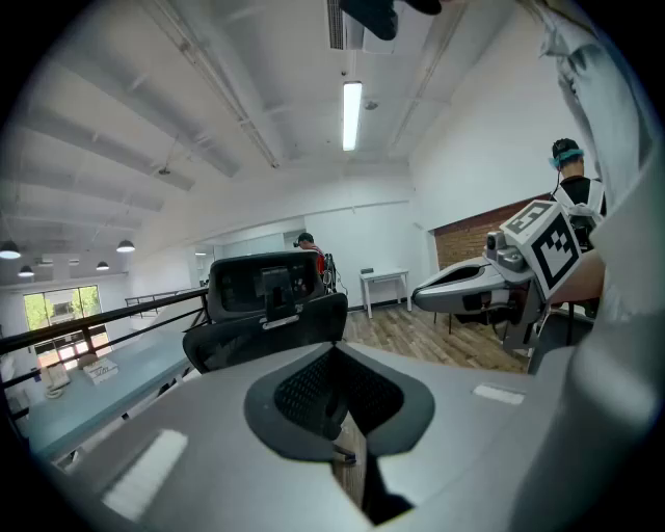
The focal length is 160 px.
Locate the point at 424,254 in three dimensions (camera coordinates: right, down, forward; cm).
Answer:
(204.4, -25.6, 321.2)

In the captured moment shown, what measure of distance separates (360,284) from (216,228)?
3646 millimetres

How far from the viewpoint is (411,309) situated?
8.973 ft

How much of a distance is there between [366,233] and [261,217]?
2.33 metres

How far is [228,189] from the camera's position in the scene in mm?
3197

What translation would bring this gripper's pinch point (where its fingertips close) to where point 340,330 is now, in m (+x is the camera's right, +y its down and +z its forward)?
(0.018, 0.177, 0.418)

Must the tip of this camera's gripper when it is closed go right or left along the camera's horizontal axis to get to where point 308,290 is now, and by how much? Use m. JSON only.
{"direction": "left", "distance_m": 0.083}

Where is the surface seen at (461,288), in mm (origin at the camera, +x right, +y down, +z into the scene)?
(133, 24, 135)

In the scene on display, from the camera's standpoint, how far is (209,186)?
3.17 m

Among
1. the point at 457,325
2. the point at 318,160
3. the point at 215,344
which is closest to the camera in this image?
the point at 215,344

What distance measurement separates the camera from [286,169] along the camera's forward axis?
3.15m

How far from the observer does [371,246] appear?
3.22m

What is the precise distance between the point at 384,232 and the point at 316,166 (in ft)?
6.85

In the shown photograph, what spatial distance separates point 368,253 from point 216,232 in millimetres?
3612

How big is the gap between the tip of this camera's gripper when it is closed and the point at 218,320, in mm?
382

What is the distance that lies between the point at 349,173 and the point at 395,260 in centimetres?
215.1

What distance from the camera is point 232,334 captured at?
0.32m

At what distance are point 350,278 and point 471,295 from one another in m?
3.13

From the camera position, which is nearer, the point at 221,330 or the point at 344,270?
the point at 221,330

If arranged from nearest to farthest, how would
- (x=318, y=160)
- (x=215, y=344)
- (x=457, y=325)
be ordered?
(x=215, y=344)
(x=457, y=325)
(x=318, y=160)

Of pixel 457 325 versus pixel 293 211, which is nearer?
pixel 457 325

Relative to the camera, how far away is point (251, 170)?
3161 mm

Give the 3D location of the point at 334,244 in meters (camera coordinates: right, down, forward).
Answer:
(0.027, -0.431, 3.220)

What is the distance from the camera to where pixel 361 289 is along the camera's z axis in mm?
3246

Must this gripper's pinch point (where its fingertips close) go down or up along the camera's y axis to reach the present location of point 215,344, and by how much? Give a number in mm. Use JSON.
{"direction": "down", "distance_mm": 139}

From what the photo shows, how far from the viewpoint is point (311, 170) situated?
3142 millimetres

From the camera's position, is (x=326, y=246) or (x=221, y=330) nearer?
(x=221, y=330)
